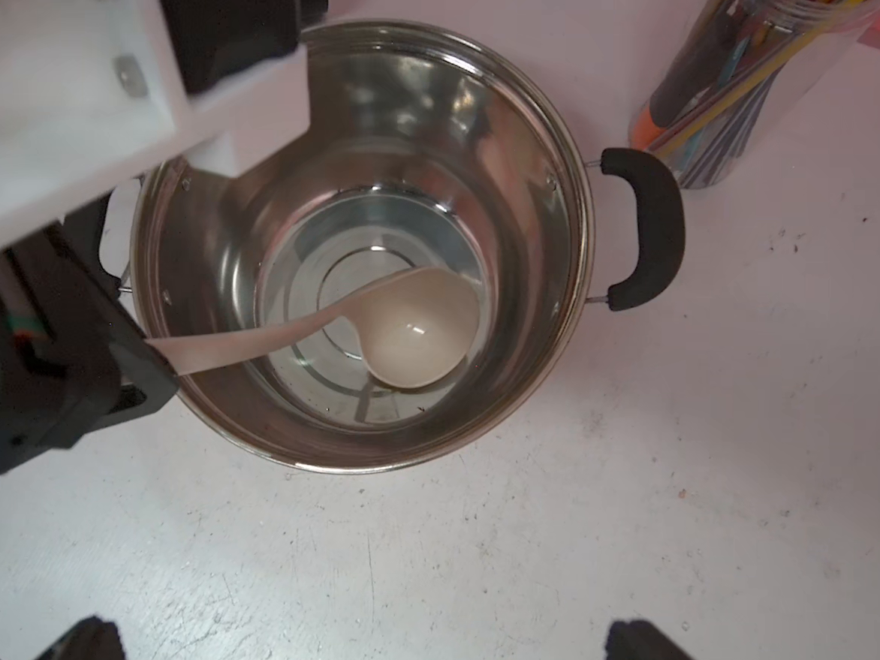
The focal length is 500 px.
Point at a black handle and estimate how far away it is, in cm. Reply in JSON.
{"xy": [640, 168], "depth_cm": 27.0}
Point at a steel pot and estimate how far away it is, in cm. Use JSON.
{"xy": [434, 165], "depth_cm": 37.9}
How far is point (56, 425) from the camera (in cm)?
9.5
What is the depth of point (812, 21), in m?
0.264
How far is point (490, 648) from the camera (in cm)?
33.8
